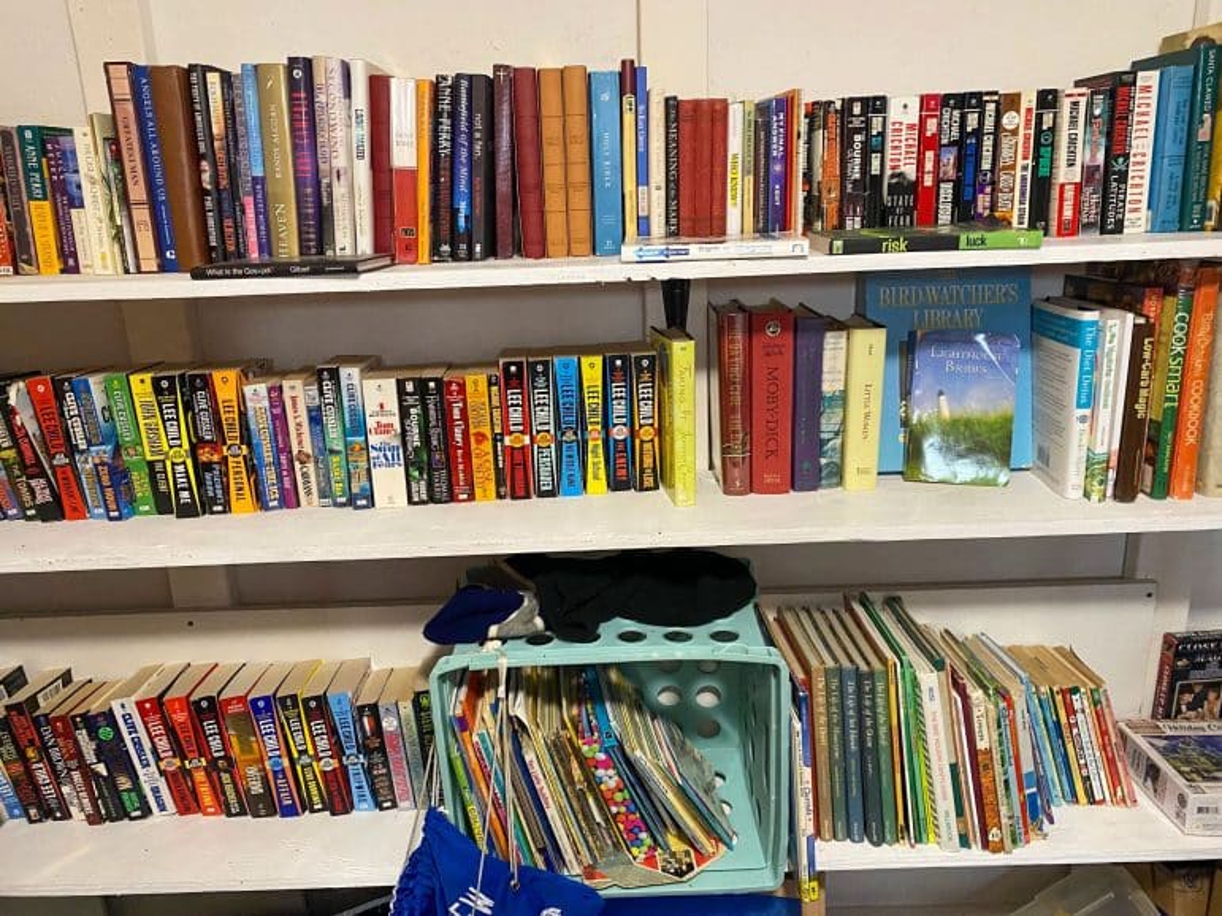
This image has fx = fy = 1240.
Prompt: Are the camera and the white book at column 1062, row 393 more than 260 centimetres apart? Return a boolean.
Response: False

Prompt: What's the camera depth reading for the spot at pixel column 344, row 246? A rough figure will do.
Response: ~140 centimetres.

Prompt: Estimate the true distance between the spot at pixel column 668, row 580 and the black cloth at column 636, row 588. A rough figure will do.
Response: ~4 centimetres.

